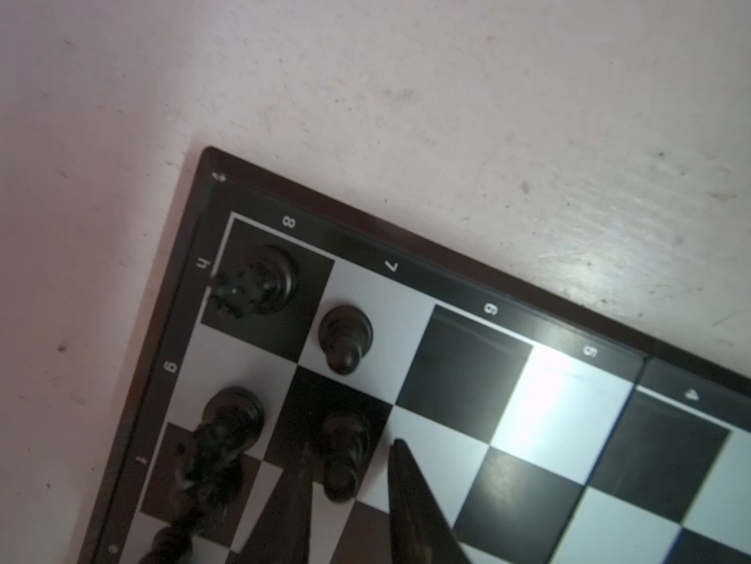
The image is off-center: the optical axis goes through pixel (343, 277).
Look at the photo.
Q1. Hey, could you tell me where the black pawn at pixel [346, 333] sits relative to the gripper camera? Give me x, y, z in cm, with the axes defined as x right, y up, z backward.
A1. (0.0, -1.4, -8.9)

